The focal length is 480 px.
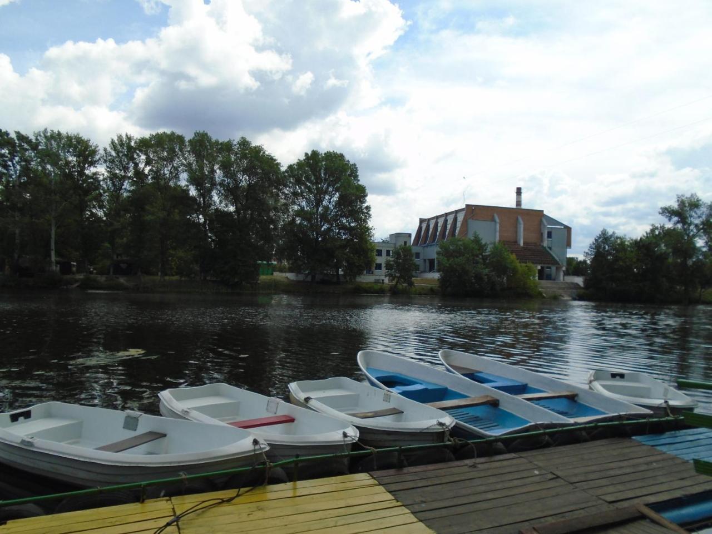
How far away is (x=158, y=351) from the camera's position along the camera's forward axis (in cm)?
1742

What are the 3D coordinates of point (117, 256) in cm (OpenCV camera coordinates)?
(-3393, -146, 6838)

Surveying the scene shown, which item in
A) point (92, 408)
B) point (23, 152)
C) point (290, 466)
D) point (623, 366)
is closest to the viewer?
point (290, 466)

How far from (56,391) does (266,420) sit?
300 inches

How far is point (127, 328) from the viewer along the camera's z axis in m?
22.9

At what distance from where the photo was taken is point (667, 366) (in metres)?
17.8

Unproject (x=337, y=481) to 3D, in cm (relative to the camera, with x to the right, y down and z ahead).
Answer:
(-20, 240, 535)

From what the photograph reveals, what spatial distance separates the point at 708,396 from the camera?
41.5ft

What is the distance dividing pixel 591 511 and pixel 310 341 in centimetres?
1682

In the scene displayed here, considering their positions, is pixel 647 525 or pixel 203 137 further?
pixel 203 137

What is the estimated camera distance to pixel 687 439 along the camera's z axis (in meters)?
7.37

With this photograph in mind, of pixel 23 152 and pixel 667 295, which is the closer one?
pixel 23 152

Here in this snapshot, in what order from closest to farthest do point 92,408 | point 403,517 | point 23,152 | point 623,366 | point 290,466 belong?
point 403,517
point 290,466
point 92,408
point 623,366
point 23,152

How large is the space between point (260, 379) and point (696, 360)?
1744 cm

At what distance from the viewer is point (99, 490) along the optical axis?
4758 mm

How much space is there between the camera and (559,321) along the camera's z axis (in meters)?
35.0

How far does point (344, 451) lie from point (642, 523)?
10.9 ft

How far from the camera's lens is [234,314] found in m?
31.7

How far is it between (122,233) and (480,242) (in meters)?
48.7

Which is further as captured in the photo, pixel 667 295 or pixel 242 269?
pixel 667 295

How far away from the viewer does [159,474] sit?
5305mm

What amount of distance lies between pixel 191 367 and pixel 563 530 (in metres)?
12.9

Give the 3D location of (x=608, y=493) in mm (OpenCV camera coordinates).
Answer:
(2829, 2530, 5375)
